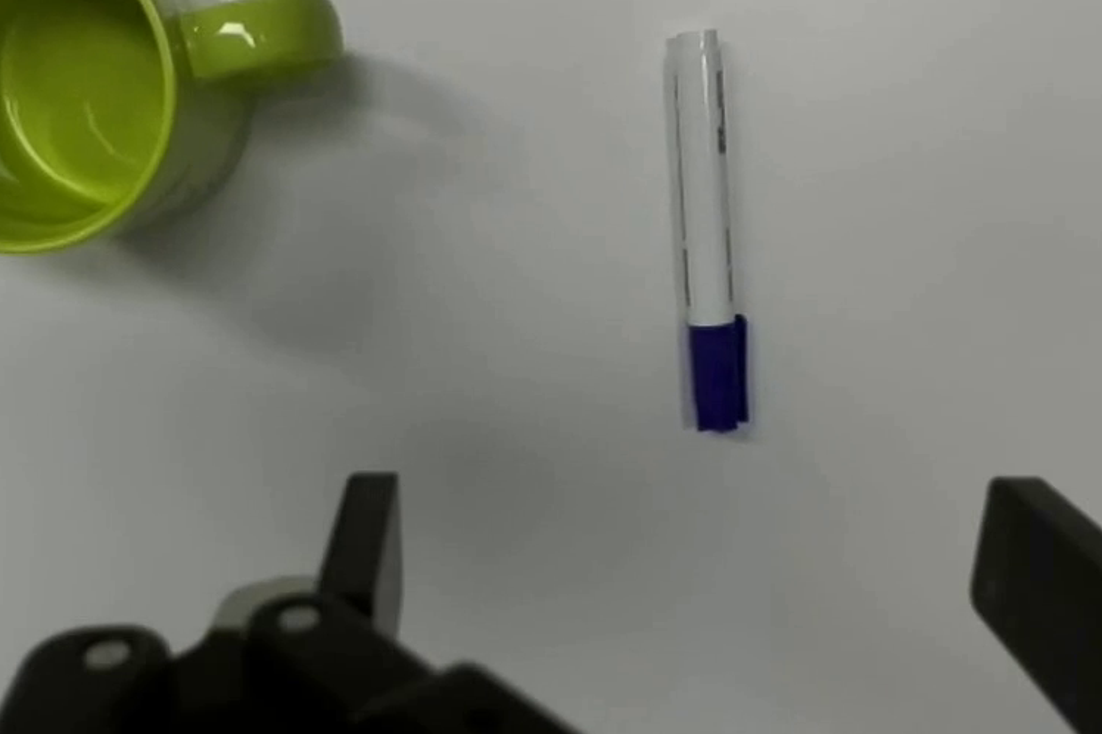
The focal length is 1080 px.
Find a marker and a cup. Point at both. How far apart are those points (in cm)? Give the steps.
Marker: at (694, 53), depth ≈ 34.6 cm
Cup: at (46, 80), depth ≈ 34.7 cm
Difference in the image plane ≈ 20.8 cm
Depth difference = 34.7 − 34.6 = 0.1 cm
Distance = √(difference in the image plane² + depth difference²) = √(20.8² + 0.1²) = 20.8 cm
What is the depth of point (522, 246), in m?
0.363
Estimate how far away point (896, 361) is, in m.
0.372
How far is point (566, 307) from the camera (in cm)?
36.8
